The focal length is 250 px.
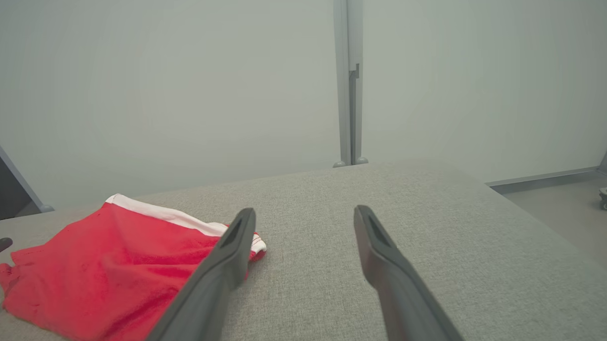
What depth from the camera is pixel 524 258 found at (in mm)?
232

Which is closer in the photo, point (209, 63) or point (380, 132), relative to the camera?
point (209, 63)

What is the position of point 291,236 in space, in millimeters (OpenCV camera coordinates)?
(-15, 78, 289)

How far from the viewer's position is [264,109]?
0.641 meters

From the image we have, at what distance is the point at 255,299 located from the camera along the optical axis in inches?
8.68

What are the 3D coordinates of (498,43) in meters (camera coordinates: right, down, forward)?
(0.499, -0.324, 0.617)

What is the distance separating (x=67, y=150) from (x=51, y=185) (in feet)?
0.448

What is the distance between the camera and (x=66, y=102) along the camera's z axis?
1.873ft

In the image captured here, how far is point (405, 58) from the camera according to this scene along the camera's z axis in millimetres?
624

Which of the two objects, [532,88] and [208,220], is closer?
[208,220]

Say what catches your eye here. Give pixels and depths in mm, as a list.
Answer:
- upright grey post [349, 77]: 635 mm

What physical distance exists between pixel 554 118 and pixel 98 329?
1.101 m

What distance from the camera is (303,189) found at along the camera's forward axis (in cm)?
39.3

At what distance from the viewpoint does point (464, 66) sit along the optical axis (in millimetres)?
640

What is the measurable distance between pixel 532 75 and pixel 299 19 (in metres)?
0.648

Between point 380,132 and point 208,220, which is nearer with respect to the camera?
point 208,220

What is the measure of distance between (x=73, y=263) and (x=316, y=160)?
0.563m

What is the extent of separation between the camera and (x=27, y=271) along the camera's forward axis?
0.265 meters
